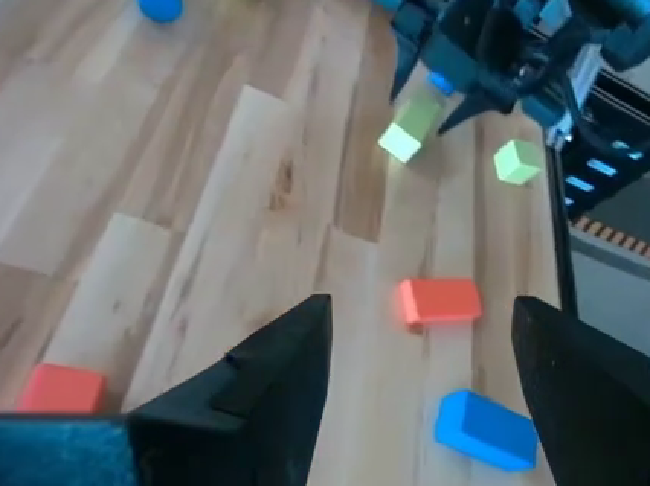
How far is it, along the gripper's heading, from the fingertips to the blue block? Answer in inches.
6.3
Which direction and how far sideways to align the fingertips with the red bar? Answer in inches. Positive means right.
+1.1
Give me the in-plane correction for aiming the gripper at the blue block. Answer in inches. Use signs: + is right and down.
[+2.1, +6.7]
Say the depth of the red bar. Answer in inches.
14.6
